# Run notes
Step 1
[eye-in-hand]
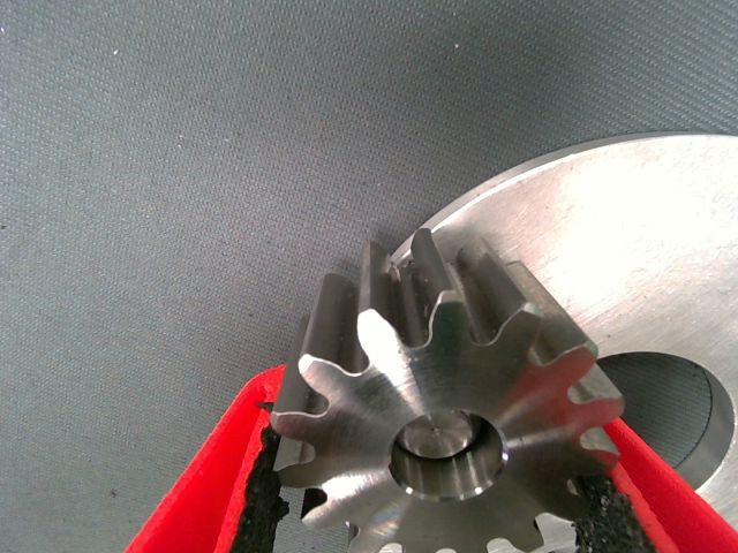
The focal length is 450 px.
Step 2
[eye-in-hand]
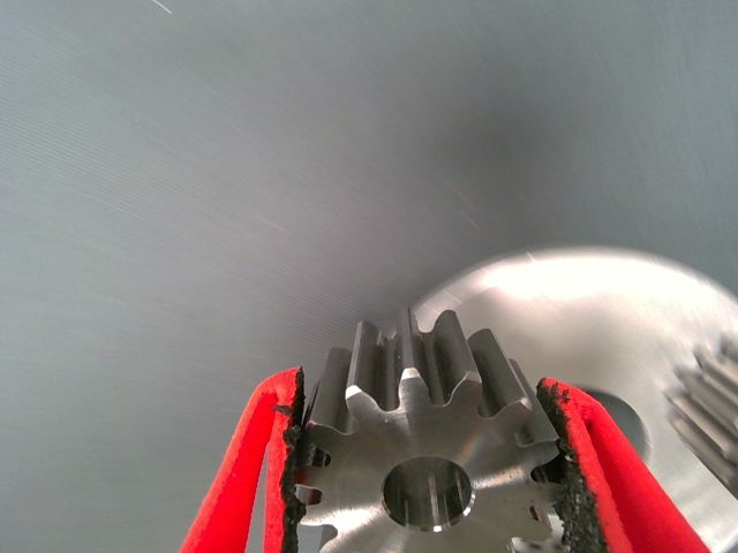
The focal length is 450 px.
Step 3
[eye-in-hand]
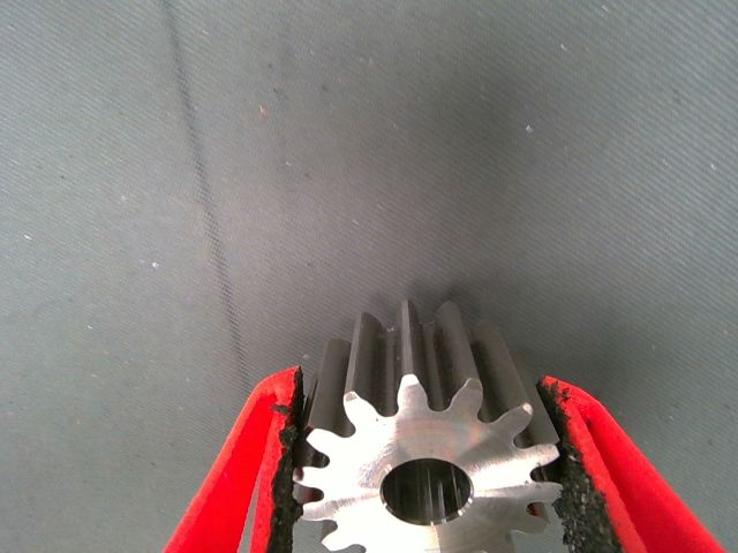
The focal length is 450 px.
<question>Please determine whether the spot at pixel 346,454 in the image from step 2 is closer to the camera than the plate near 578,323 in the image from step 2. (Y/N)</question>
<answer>Y</answer>
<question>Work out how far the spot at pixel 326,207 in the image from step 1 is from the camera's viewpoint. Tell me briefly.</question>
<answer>Roughly 3.5 inches.</answer>
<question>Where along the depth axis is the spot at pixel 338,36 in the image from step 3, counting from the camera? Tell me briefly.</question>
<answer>Roughly 3.8 inches from the viewpoint.</answer>
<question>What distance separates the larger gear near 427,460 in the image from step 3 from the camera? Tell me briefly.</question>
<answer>Maybe 3.2 inches.</answer>
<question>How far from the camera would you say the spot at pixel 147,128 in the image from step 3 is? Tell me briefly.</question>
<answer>Maybe 4.1 inches.</answer>
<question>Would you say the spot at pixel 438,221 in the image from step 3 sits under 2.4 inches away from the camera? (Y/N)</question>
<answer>N</answer>
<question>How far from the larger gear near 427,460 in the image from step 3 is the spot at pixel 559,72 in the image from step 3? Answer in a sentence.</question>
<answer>I'd say 3.3 inches.</answer>
